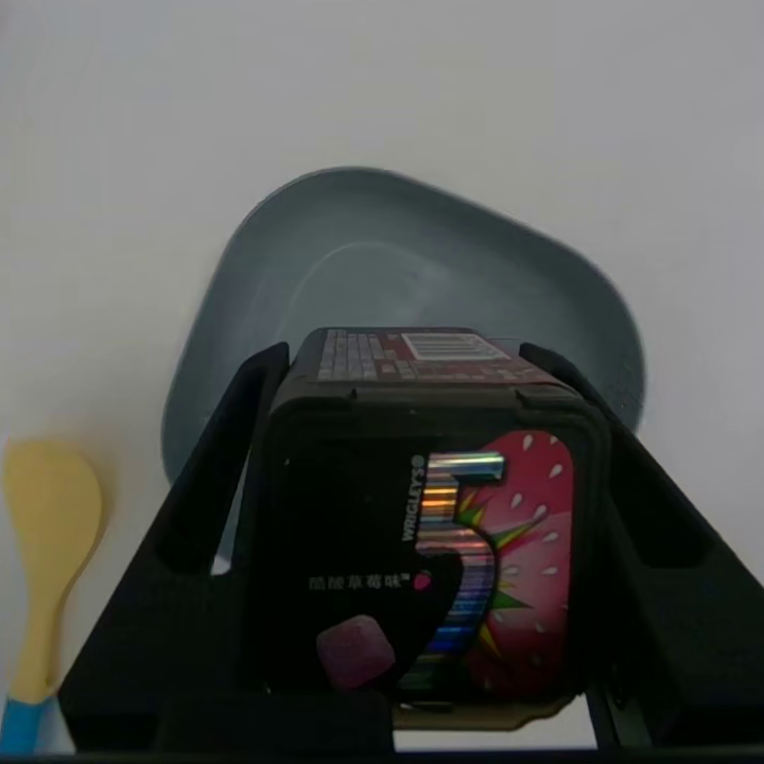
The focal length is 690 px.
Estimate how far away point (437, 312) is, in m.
0.220
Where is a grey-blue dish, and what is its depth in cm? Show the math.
Location: (414, 244)
Edges: (189, 332), (611, 284)
Size in the image = √((611 − 189)² + (332 − 284)²) = 425 px
Real size ≈ 12.7 cm
Distance from the camera = focal length × real size ÷ size in the image = 690 × 12.7 ÷ 425 = 20.6 cm
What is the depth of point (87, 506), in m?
0.251
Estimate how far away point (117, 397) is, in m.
0.253
